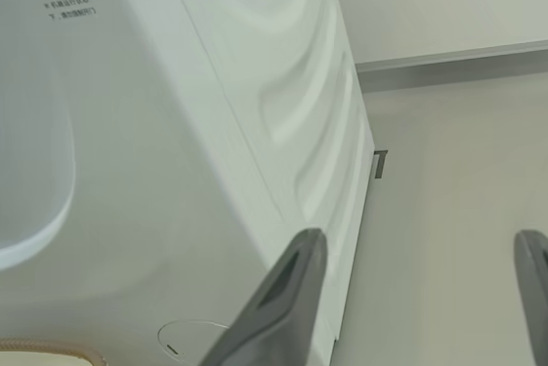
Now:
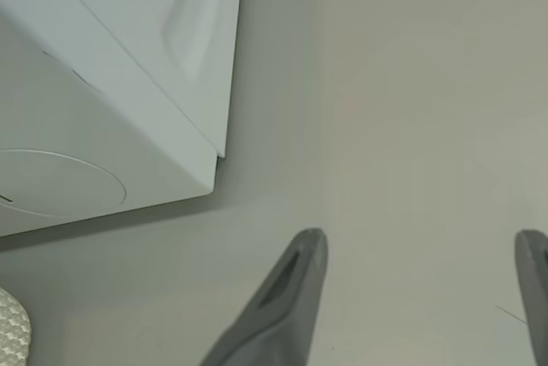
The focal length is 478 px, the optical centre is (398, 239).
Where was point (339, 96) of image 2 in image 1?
[433, 301]
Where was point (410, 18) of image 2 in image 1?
[495, 245]
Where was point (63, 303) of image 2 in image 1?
out of view
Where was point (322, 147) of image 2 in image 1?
[416, 342]
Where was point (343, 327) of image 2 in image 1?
out of view
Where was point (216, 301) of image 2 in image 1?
out of view
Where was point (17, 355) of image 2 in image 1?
out of view
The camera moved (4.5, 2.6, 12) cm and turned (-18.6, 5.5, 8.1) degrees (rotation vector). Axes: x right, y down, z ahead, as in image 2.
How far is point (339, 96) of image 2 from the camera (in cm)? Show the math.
In image 1: (433, 301)
Lens distortion: small
Corrected for the turn = (433, 301) rotated by (18.6, -5.5, -8.1) degrees = (384, 142)
Shift in y = 142 - 96 = 46 px
Pixels from centre = 142 - 239 = -97 px
Depth = (focal length · move down - pixels from centre · move ahead) / shift = (478 · 2.6 - (-97) · 12) / 46 = (1242.8 - (-1164)) / 46 = 2406.8 / 46 = 52.3 cm
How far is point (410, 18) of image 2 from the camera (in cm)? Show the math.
In image 1: (495, 245)
Lens distortion: small
Corrected for the turn = (495, 245) rotated by (18.6, -5.5, -8.1) degrees = (440, 75)
Shift in y = 75 - 18 = 57 px
Pixels from centre = 75 - 239 = -164 px
Depth = (focal length · move down - pixels from centre · move ahead) / shift = (478 · 2.6 - (-164) · 12) / 57 = (1242.8 - (-1968)) / 57 = 3210.8 / 57 = 56.3 cm
